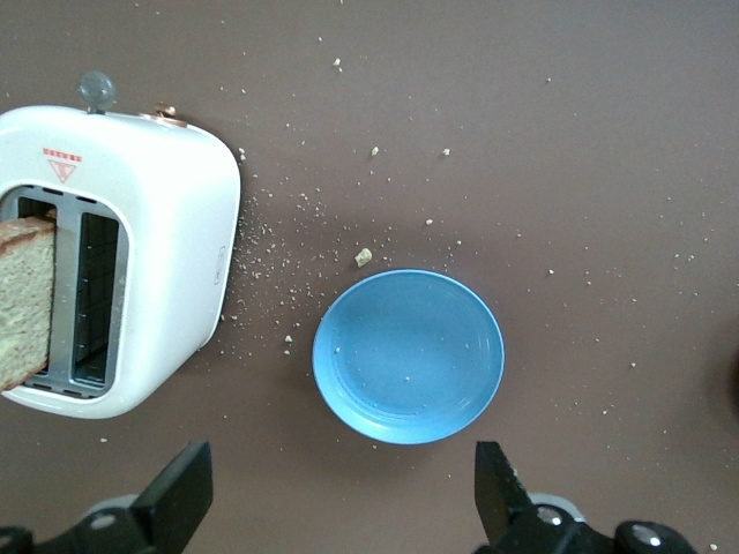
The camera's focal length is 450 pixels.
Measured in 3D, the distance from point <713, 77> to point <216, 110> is 0.459 meters.
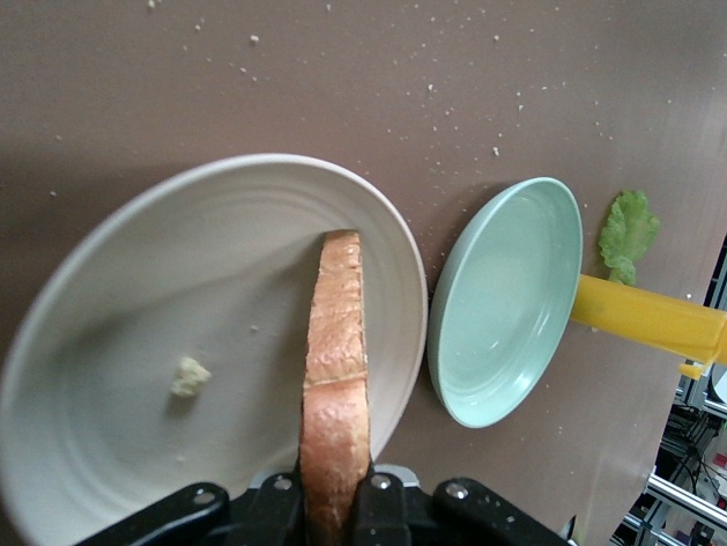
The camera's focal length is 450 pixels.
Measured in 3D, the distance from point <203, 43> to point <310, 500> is 0.162 meters.
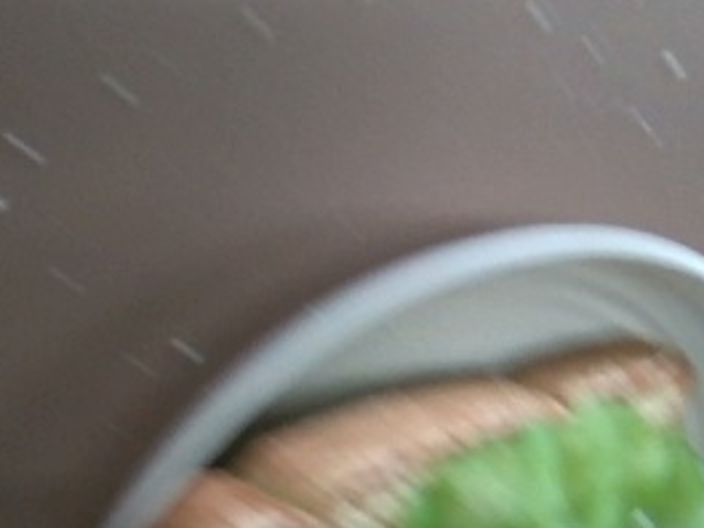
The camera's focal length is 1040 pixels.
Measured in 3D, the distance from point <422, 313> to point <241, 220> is 0.044 meters.
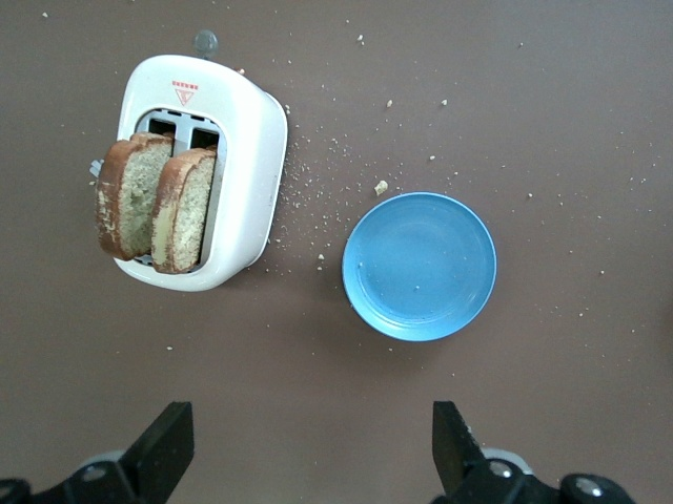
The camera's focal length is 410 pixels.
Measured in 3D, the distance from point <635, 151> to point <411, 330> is 0.361 meters.
